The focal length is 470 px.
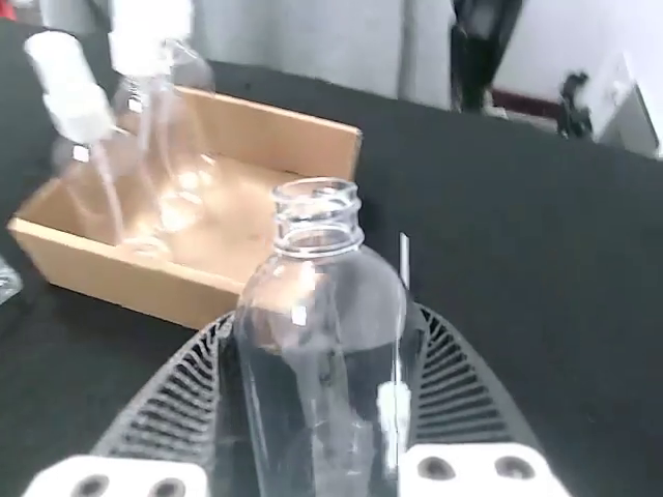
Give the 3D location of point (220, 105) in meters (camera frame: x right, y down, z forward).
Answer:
(-0.072, -0.095, 0.322)

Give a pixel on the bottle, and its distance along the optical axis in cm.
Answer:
(310,352), 10.3 cm

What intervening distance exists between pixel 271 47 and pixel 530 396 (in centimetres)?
55.6

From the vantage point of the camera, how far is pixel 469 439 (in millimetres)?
83

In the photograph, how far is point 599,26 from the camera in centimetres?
123.6

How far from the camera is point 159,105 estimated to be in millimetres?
260

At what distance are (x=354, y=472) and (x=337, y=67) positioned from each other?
57.5cm

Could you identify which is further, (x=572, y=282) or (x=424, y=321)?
(x=572, y=282)

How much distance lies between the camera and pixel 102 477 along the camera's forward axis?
0.075m

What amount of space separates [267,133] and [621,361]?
257 mm

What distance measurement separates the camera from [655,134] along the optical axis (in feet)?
2.928

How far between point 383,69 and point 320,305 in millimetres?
548

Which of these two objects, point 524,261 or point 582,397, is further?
point 524,261

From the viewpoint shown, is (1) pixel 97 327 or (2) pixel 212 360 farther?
(1) pixel 97 327

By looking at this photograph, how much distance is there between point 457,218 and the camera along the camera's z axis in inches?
12.67

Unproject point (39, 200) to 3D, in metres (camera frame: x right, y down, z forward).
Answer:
(-0.158, -0.024, 0.262)

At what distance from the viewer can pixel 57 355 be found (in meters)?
0.252

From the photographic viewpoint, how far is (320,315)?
4.06 inches
